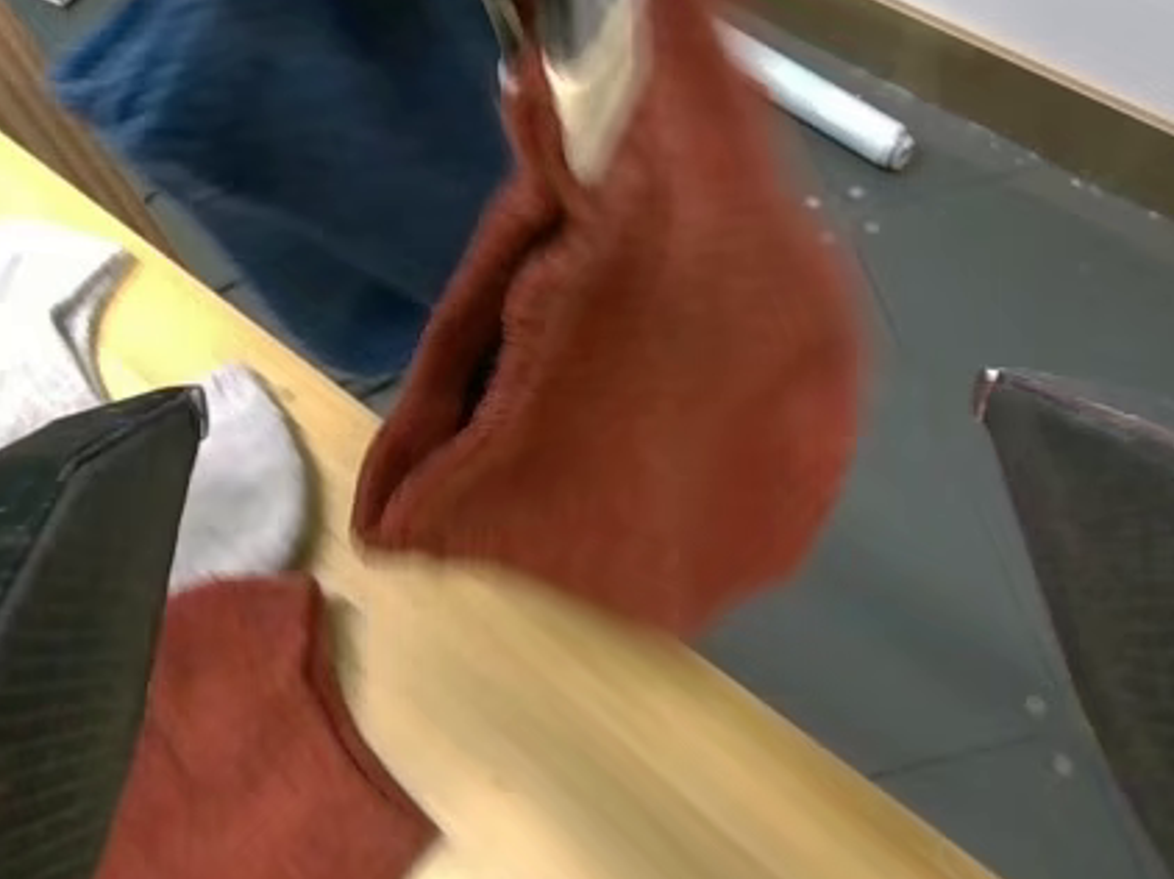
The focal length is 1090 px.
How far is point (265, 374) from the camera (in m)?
0.318
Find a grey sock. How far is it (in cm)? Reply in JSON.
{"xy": [243, 499], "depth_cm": 29.7}
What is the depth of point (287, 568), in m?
0.289
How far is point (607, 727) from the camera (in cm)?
26.3
